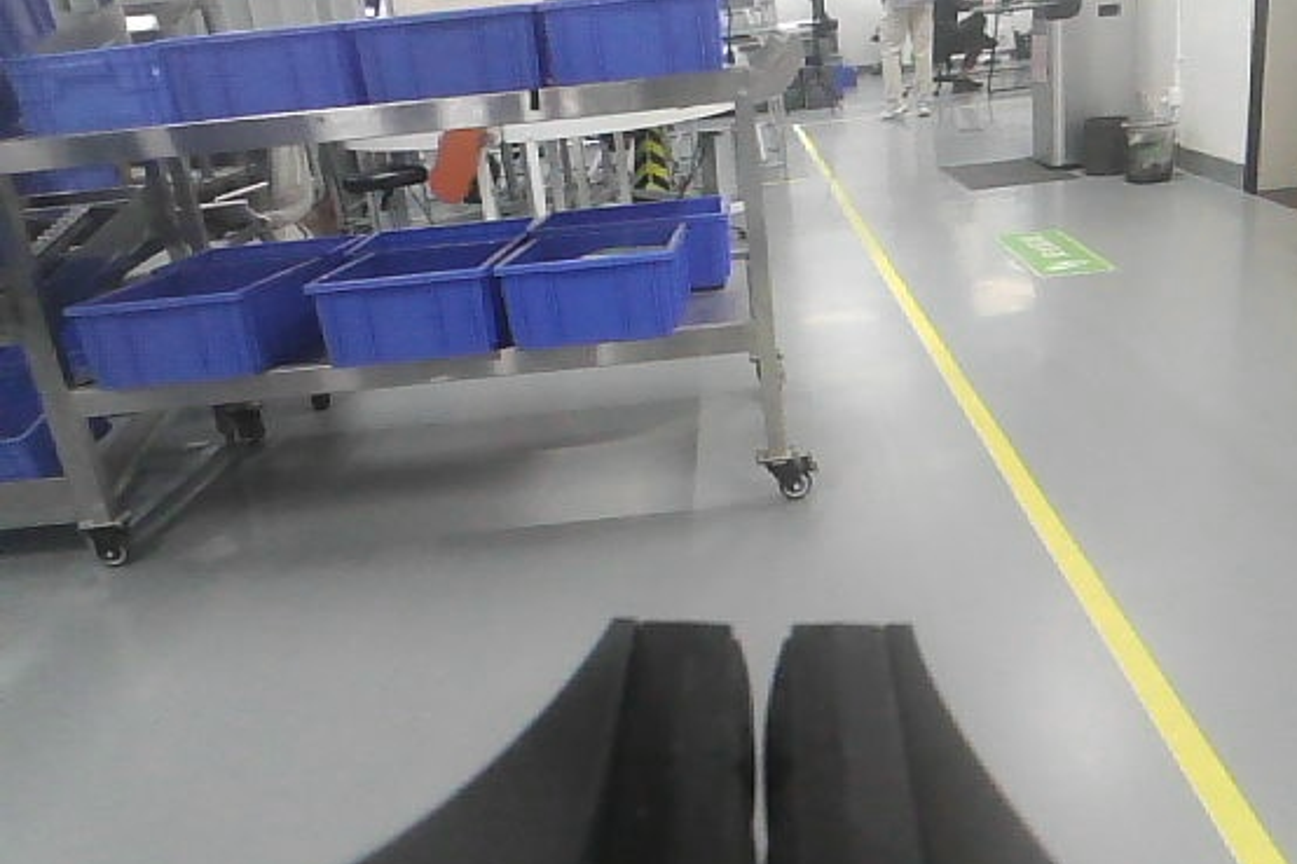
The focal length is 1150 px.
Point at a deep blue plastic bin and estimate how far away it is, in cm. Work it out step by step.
Location: (284, 69)
Edge pixels: (169, 82), (357, 61)
Apparent span = sqrt((357 - 169)^2 + (82 - 61)^2) = 189 px
Actual span: about 36.6 cm
Distance from the camera = focal length * actual span / apparent span = 1150 * 36.6 / 189 = 222.7 cm
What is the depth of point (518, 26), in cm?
224.2
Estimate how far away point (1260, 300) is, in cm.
345.1
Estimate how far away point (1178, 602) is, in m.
1.917
